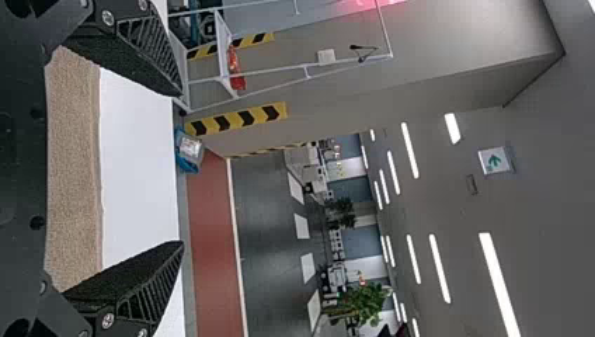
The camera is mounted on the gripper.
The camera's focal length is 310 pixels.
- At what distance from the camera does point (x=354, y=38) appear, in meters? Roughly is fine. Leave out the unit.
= 2.25
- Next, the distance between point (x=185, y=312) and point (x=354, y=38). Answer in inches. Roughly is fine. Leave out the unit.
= 90
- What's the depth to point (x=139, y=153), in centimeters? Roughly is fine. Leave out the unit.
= 45
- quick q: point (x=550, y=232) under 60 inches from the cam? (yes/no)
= no
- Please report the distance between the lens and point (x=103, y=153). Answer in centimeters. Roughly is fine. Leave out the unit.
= 38
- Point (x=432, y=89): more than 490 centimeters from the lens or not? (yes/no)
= no
